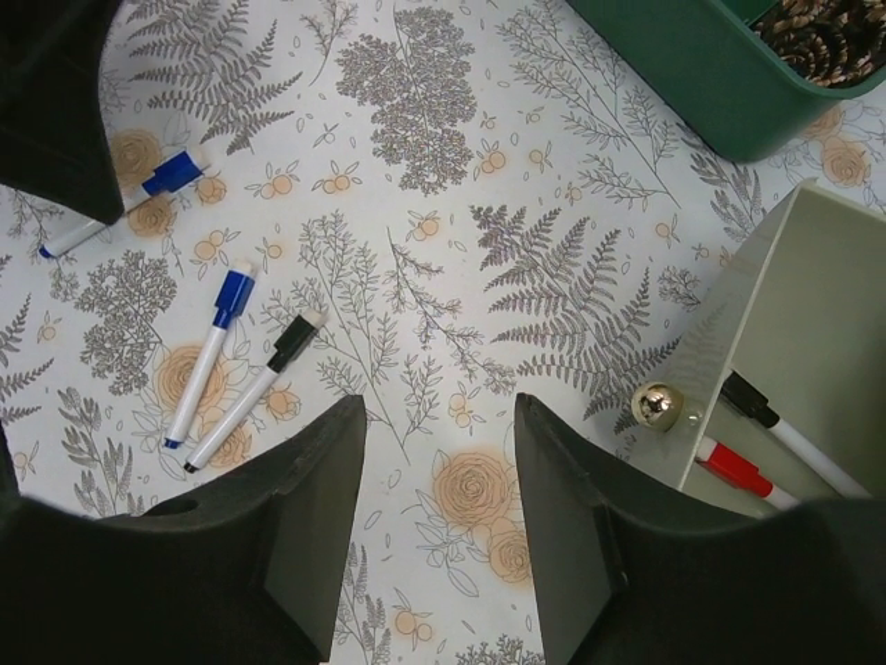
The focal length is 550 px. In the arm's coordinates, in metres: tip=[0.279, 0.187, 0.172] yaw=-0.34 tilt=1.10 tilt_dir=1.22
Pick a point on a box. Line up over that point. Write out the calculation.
Box: pixel (817, 347)
Spot straight below the gripper: (440, 436)
Error right in the picture ≈ 0.192 m
Error up in the picture ≈ 0.041 m
Picture right, in the arm's axes = (cos(yaw), sin(yaw)) = (cos(-0.34), sin(-0.34)) = (0.943, -0.333)
Picture up, in the arm's axes = (-sin(yaw), cos(yaw)) = (0.333, 0.943)
Move = error right * picture right + error up * picture up = 0.192 * (0.943, -0.333) + 0.041 * (0.333, 0.943) = (0.195, -0.025) m
Target = tip + move = (0.279, 0.187) + (0.195, -0.025) = (0.474, 0.162) m
Length of the move = sqrt(0.195^2 + (-0.025)^2) = 0.197 m
Lined up before the move (within 0.02 m)? 0.197 >= 0.02, so no
